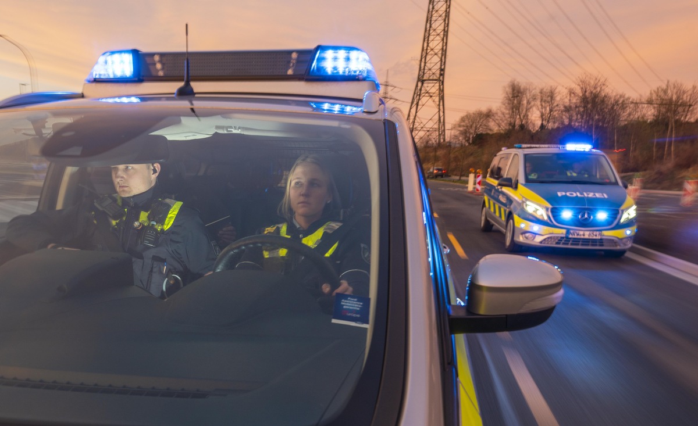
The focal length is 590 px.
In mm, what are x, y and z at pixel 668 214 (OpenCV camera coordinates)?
(9844, 54, 18172)

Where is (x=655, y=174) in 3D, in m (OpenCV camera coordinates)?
(21.97, -2.75, 42.25)

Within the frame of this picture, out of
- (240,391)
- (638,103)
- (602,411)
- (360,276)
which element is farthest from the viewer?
(638,103)

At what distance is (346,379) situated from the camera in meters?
1.30

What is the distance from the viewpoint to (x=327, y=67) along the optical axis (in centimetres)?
291

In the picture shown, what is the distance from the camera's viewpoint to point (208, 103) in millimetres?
2102

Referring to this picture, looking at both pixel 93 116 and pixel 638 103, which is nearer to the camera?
pixel 93 116

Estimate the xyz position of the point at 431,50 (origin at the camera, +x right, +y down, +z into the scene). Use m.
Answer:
(7.34, -14.53, 52.53)

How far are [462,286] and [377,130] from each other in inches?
207

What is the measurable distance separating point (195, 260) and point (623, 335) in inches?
167

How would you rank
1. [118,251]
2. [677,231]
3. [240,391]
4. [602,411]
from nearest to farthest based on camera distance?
[240,391] < [118,251] < [602,411] < [677,231]

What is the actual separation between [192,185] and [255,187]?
0.85ft

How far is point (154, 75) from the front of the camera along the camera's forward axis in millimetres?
3014

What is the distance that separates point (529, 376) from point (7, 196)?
3.30 m

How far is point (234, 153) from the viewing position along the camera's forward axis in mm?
2346

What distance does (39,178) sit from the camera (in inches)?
106

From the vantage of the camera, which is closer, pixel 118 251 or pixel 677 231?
pixel 118 251

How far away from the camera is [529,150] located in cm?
1103

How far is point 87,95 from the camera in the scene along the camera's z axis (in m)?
2.96

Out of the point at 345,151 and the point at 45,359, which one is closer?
the point at 45,359

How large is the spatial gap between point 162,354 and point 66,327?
1.03 feet

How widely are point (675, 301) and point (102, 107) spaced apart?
6347 millimetres

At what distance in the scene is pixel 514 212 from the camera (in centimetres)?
992
